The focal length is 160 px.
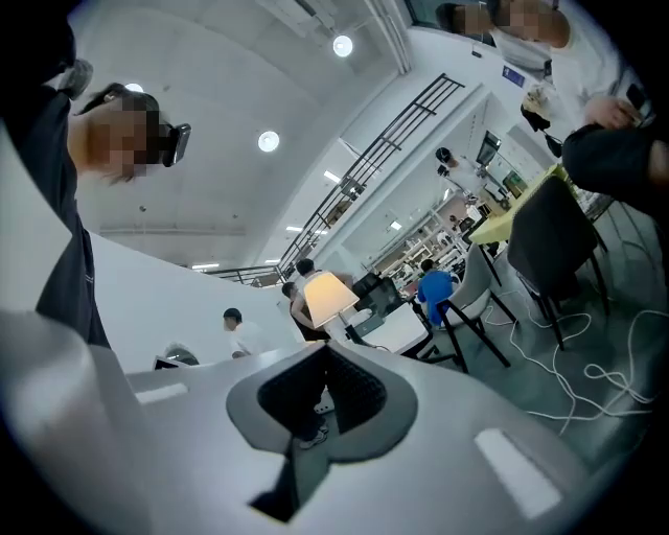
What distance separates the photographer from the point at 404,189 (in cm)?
319.2

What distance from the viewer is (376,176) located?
9.908 ft

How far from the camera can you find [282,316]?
2.621 metres

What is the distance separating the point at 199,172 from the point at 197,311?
3.791 meters

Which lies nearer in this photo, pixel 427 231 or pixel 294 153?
pixel 427 231

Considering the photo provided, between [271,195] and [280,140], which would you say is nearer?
[280,140]

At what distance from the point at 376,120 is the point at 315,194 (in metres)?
2.949

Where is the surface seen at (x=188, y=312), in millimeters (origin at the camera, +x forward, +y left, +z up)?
(1562, 1834, -619)

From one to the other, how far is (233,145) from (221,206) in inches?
74.24

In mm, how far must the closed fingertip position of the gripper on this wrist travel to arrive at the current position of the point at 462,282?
985

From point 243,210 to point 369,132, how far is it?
14.432 feet

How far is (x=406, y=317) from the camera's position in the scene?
2.200ft

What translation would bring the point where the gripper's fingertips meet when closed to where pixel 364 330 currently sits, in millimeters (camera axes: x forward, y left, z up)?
(792, -200, -345)

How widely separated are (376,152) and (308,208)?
3.093 meters

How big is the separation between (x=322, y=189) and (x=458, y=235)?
425.7 centimetres

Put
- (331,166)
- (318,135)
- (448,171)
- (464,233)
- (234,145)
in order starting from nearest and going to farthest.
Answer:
(448,171)
(464,233)
(234,145)
(318,135)
(331,166)

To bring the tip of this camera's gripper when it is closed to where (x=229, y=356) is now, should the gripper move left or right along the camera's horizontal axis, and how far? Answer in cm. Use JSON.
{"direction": "left", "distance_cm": 127.5}

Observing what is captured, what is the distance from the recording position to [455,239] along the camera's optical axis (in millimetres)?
2470

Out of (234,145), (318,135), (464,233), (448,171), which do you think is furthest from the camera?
(318,135)

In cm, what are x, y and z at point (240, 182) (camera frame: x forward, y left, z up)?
(390.1, 263.6, 238.4)

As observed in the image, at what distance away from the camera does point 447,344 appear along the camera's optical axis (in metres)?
1.302

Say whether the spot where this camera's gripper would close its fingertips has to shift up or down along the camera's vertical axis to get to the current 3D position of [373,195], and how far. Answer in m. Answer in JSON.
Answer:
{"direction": "up", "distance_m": 1.525}

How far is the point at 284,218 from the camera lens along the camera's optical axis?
5437 mm

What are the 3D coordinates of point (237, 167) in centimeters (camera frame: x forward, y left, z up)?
(354.3, 257.5, 265.1)

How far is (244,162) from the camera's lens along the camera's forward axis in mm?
3506

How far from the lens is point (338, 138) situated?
12.108 feet
